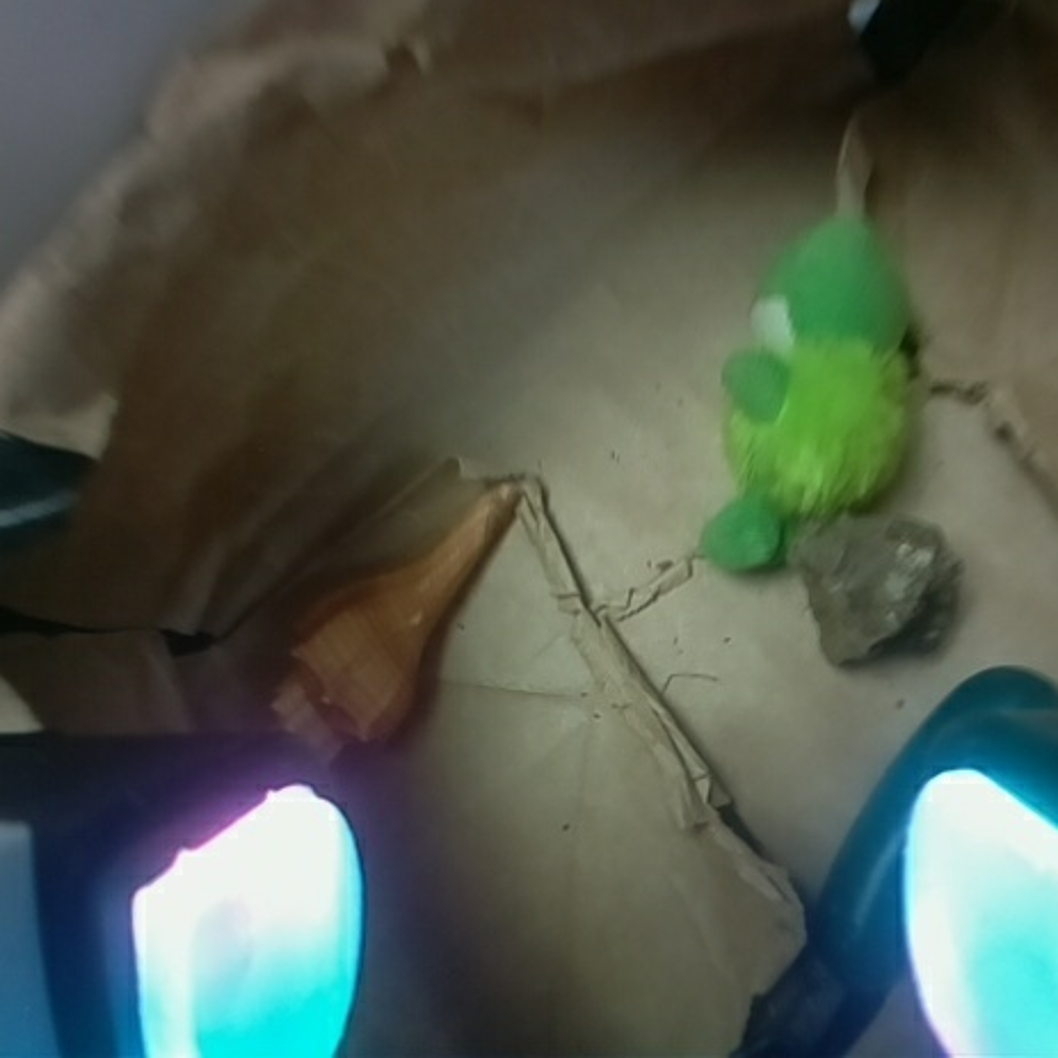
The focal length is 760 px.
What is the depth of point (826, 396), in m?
0.153
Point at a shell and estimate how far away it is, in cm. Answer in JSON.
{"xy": [389, 627], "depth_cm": 18.3}
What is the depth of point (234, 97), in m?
0.114
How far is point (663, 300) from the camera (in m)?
0.204
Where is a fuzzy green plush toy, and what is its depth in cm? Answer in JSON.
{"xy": [823, 396], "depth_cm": 15.3}
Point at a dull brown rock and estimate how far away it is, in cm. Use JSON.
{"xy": [880, 590], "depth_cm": 15.0}
